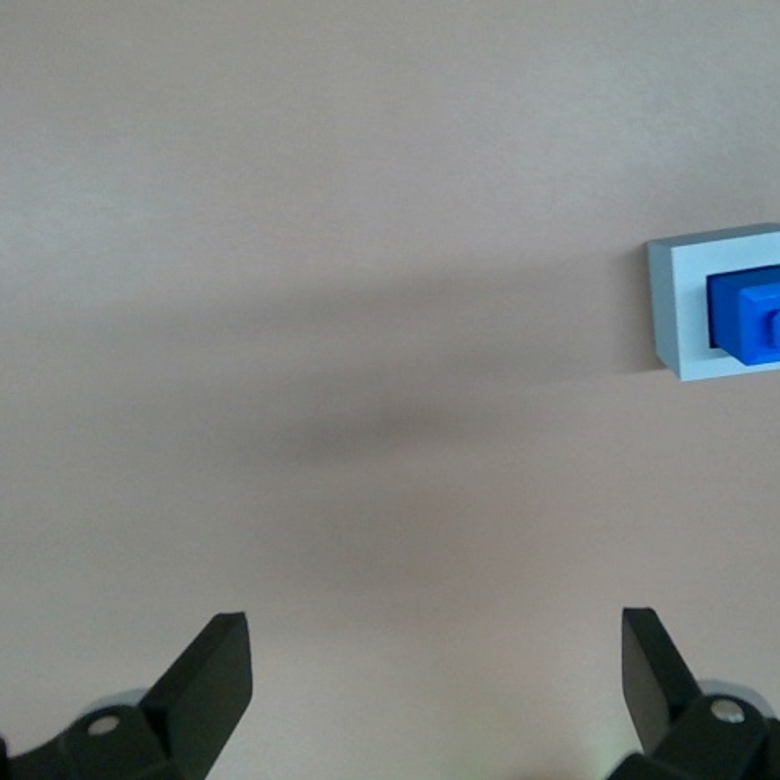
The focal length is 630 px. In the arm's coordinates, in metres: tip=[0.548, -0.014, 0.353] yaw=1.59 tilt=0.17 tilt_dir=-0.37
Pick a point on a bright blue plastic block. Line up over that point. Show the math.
Bright blue plastic block: at (764, 311)
Spot straight below the gripper: (499, 330)
Gap right in the picture ≈ 0.155 m
Gap up in the picture ≈ 0.035 m
Picture right, in the arm's axes = (cos(yaw), sin(yaw)) = (cos(1.59), sin(1.59)) = (-0.019, 1.000)
Picture up, in the arm's axes = (-sin(yaw), cos(yaw)) = (-1.000, -0.019)
Move = gap right × picture right + gap up × picture up = 0.155 × (-0.019, 1.000) + 0.035 × (-1.000, -0.019) = (-0.038, 0.154) m
New position = tip + move = (0.548, -0.014) + (-0.038, 0.154) = (0.510, 0.140) m
Distance to move = √((-0.038)² + 0.154²) = 0.159 m
Lined up to begin with (within 0.02 m)? 0.159 ≥ 0.02, so no
